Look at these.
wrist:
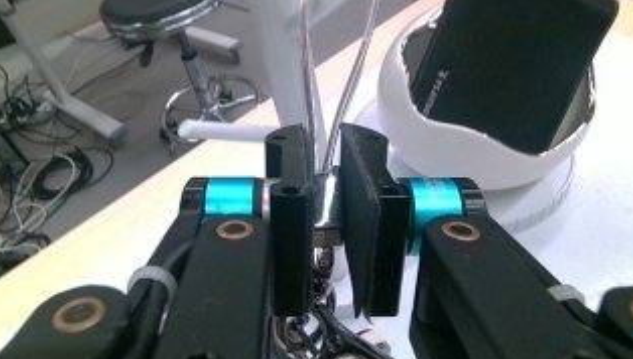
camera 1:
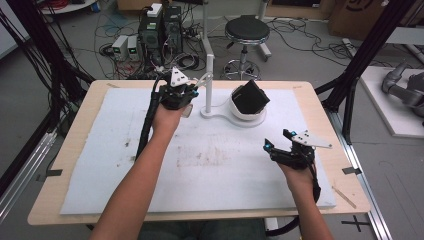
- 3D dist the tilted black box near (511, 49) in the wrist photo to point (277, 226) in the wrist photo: 23.5 cm
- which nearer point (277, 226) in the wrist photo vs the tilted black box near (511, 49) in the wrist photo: Point (277, 226) in the wrist photo
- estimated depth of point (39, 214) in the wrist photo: 122.7 cm
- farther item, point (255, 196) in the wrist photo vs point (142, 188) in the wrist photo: Point (142, 188) in the wrist photo
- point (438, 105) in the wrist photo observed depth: 27.8 cm
